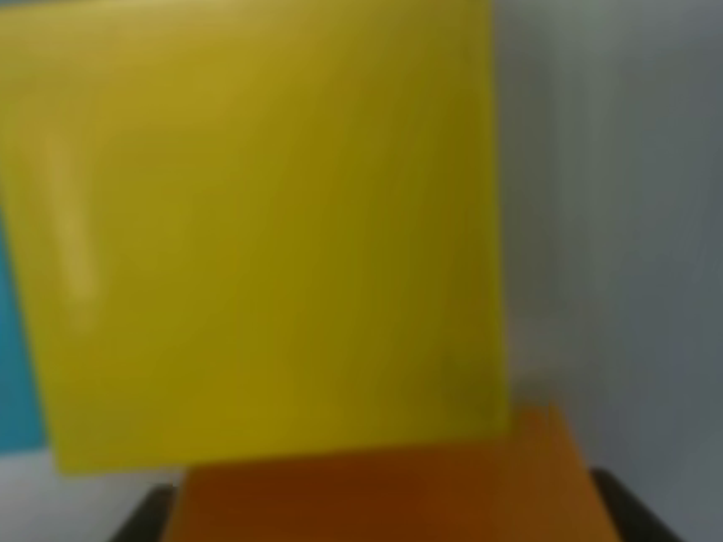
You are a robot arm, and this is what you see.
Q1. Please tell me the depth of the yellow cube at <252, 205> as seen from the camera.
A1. Looks like 0.09 meters.

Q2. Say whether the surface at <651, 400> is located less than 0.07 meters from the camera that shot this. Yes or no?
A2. No.

